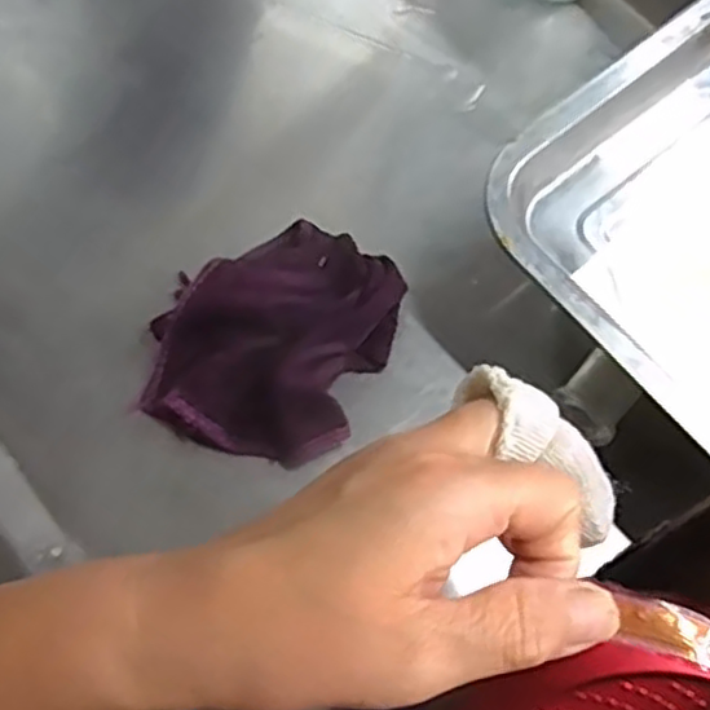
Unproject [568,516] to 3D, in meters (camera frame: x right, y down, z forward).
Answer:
(0.058, 0.046, 0.228)

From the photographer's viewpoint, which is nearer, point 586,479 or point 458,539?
point 458,539

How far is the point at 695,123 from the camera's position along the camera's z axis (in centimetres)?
39.2

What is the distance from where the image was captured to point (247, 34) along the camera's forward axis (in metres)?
0.621

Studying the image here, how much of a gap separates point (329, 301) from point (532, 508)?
0.178m

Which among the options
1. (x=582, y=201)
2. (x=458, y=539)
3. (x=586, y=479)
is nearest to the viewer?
(x=458, y=539)

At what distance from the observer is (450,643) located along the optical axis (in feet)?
0.636

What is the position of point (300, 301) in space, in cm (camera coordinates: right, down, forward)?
(-2.4, -2.0, 37.3)

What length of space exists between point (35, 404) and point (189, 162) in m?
0.324

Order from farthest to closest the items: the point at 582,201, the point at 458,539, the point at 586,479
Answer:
1. the point at 582,201
2. the point at 586,479
3. the point at 458,539

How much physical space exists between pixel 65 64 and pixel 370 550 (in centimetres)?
49.8

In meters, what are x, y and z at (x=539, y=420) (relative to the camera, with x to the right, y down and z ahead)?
(0.053, 0.021, 0.247)

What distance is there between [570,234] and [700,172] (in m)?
0.069

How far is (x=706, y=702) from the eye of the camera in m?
0.209

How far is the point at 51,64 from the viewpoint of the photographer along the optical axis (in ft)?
1.922

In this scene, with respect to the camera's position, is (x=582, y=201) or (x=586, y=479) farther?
(x=582, y=201)

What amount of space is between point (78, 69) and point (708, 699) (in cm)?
55.1

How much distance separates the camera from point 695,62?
1.308 feet

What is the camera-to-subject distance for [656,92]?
39.2 centimetres

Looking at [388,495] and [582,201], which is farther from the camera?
[582,201]

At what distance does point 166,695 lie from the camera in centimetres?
20.3

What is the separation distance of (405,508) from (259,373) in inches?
6.97

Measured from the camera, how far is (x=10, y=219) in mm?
611
